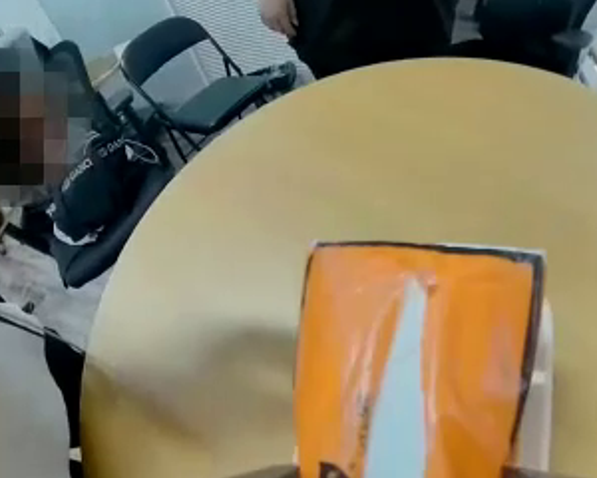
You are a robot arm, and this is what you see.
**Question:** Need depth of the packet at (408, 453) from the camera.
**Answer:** Maybe 0.06 m.

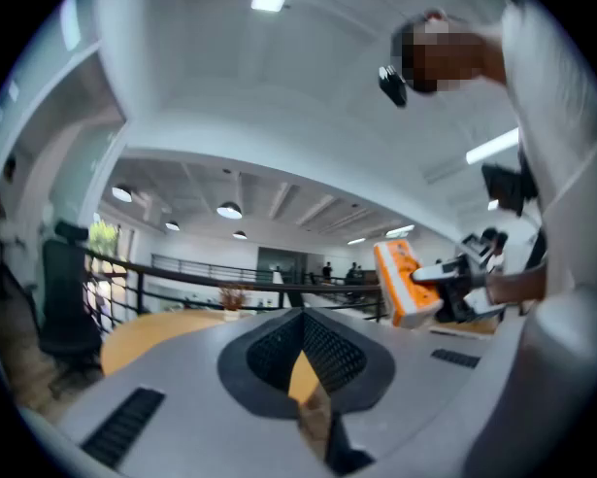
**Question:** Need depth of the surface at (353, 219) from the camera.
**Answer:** Maybe 4.76 m.

